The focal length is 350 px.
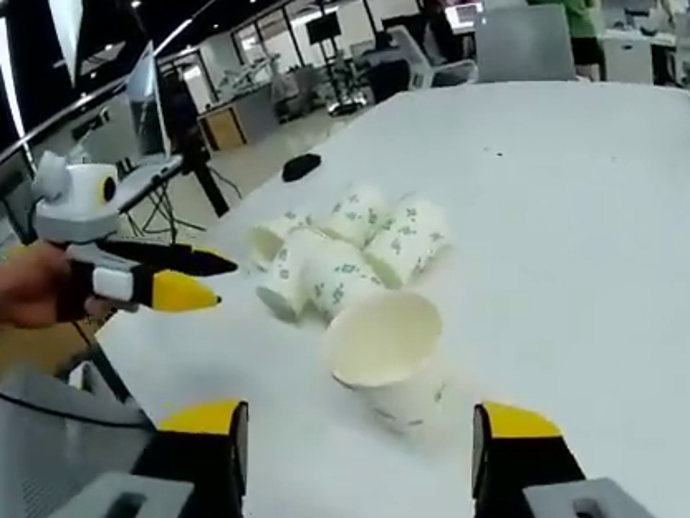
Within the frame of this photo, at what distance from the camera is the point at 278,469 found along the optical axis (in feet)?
0.777

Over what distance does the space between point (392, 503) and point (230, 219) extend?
1.962 feet

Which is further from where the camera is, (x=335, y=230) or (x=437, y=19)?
(x=437, y=19)

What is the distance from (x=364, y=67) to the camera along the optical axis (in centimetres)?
396.9

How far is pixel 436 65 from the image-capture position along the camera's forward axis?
1.917 meters

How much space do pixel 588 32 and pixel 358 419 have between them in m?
2.373

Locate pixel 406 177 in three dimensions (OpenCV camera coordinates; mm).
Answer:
(102, -135, 563)

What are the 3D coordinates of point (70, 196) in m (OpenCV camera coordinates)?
(-0.223, -0.045, 0.213)

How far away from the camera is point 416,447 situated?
0.725 ft

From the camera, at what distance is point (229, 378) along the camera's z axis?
0.334 m

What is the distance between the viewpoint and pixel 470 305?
1.017 feet

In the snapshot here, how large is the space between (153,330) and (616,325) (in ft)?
1.825

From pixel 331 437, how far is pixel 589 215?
0.367m

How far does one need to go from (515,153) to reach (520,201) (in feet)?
0.526

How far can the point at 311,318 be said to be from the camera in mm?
368

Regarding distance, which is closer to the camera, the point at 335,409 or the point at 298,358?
the point at 335,409

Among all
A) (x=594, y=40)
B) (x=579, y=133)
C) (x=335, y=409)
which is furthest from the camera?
(x=594, y=40)

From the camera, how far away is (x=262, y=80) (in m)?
4.863

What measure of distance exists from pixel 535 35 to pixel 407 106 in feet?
2.583

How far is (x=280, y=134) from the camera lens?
450.1 cm

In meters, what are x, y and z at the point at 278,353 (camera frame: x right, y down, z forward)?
(-0.067, 0.097, 0.342)

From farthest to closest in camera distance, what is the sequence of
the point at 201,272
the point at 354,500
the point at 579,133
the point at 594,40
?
the point at 594,40, the point at 579,133, the point at 201,272, the point at 354,500

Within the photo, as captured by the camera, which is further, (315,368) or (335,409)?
(315,368)
